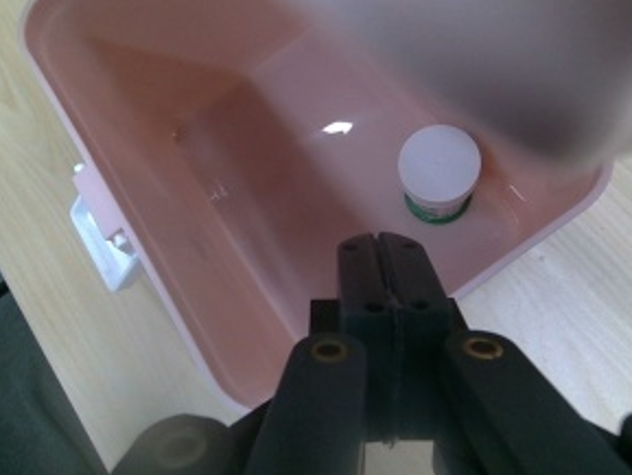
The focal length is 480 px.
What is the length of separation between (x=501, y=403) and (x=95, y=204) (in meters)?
0.168

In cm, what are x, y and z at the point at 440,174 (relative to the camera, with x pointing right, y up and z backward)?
(6.1, 3.1, -23.0)

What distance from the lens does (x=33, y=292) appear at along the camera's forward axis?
330 mm

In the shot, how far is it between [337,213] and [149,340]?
143 mm

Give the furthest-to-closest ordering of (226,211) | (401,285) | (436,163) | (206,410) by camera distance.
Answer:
(226,211) → (206,410) → (436,163) → (401,285)

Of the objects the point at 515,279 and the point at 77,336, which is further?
the point at 77,336

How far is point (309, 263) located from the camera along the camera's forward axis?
0.951 ft

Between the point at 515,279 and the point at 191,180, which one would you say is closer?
the point at 515,279

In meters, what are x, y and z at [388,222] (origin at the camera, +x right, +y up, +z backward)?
(0.044, 0.009, -0.286)

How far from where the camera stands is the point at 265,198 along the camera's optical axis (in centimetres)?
30.5

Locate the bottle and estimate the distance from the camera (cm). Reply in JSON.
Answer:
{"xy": [438, 171], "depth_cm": 23.0}

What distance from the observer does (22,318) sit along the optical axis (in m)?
0.400

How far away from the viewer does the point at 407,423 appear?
0.080m

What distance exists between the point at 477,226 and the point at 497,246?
0.052 ft

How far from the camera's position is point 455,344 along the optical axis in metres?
0.073

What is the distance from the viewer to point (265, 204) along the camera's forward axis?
0.997 feet

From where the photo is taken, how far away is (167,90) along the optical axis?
295mm

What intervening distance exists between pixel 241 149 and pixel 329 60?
0.272ft
